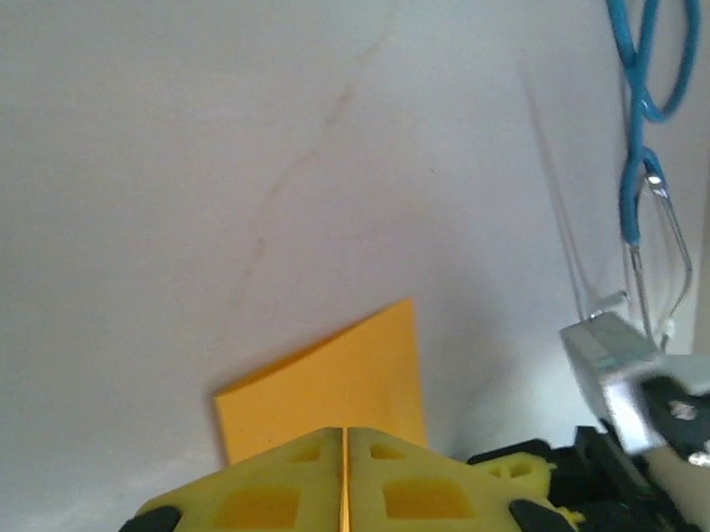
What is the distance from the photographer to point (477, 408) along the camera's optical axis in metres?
0.265

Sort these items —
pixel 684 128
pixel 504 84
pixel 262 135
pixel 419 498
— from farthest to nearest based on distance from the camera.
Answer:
pixel 684 128
pixel 504 84
pixel 262 135
pixel 419 498

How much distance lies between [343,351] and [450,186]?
0.090 metres

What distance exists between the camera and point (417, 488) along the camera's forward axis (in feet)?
0.234

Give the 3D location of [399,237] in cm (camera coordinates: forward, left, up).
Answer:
(20.6, -1.8, 1.2)

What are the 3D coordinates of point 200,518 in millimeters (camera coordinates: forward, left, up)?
(60, 19, -31)

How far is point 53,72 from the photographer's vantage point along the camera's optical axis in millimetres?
115

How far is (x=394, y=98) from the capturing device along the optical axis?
194 mm

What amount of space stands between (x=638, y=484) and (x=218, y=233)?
7.40 inches

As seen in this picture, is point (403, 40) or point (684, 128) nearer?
point (403, 40)

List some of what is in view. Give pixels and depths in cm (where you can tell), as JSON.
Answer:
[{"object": "paper", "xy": [330, 389], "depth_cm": 18.8}, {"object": "cable", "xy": [645, 93]}]

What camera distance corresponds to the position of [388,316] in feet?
0.678

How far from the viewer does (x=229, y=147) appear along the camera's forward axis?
14.9cm

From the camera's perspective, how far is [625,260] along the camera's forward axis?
38.9 cm

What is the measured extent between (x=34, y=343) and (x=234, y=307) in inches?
2.20

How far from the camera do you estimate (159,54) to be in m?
0.131

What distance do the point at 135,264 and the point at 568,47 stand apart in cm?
26.9

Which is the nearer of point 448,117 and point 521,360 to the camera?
point 448,117
